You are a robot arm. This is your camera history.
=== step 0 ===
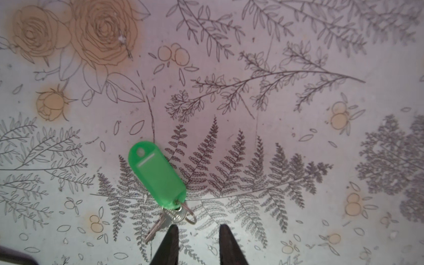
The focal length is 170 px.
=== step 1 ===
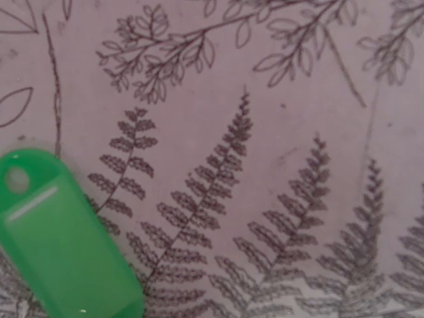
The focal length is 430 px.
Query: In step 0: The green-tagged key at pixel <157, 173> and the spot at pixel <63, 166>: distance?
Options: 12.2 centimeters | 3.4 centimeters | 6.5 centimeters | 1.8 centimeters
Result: 6.5 centimeters
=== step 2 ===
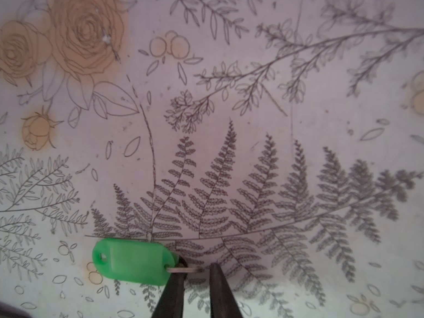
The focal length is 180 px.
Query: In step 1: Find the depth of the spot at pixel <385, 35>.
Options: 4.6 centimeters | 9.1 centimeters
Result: 9.1 centimeters
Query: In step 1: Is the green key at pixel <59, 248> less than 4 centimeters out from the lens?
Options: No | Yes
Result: No
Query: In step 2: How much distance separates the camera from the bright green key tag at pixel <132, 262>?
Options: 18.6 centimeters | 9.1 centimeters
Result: 9.1 centimeters
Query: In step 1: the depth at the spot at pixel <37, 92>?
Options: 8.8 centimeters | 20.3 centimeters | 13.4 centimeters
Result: 8.8 centimeters
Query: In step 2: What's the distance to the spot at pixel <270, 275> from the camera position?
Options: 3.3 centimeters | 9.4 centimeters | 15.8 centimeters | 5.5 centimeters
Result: 9.4 centimeters
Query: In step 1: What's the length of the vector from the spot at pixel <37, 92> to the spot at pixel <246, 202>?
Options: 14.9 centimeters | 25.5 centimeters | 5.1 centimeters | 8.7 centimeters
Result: 5.1 centimeters
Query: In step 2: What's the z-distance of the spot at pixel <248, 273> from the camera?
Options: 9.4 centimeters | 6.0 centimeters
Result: 9.4 centimeters
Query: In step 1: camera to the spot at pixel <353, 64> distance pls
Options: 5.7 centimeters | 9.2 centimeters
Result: 9.2 centimeters
